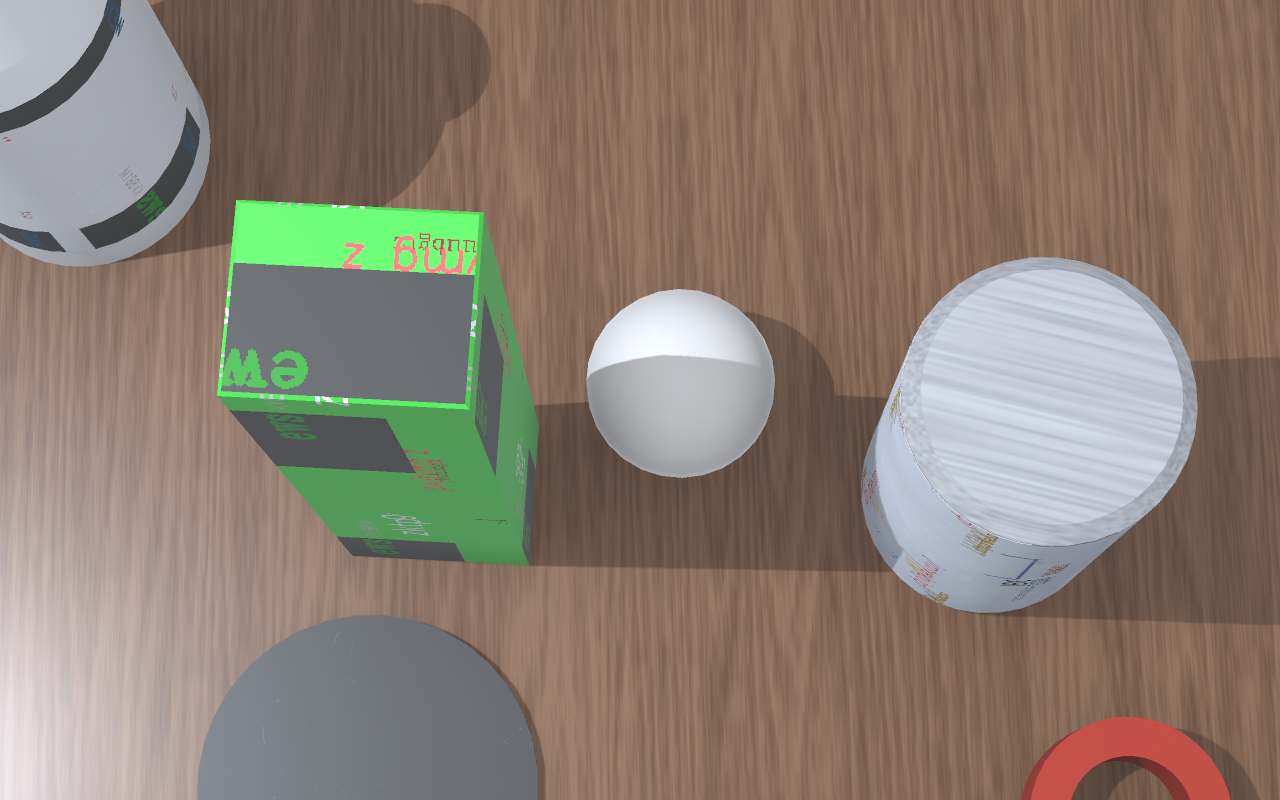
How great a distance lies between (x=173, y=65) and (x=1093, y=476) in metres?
0.26

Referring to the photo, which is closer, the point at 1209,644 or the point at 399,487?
the point at 399,487

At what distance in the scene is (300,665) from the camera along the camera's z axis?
636mm

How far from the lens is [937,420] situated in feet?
1.73

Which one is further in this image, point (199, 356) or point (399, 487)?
point (199, 356)

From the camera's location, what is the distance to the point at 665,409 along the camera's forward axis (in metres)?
0.61

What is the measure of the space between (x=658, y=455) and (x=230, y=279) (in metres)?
0.18

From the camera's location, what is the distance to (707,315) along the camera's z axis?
61.4cm

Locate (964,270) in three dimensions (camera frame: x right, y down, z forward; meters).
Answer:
(0.090, -0.036, 0.662)

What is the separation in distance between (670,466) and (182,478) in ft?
0.45

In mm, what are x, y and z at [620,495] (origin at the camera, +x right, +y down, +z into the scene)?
(-5, 26, 649)

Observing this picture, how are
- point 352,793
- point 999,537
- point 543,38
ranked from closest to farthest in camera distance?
1. point 999,537
2. point 352,793
3. point 543,38

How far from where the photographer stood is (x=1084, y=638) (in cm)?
63.9

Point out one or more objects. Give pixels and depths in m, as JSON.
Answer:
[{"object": "box", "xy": [384, 376], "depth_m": 0.452}]

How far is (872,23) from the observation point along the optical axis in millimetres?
678

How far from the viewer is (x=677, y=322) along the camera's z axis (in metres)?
0.61

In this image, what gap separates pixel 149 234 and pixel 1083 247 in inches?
10.16

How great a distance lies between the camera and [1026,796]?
0.62 m
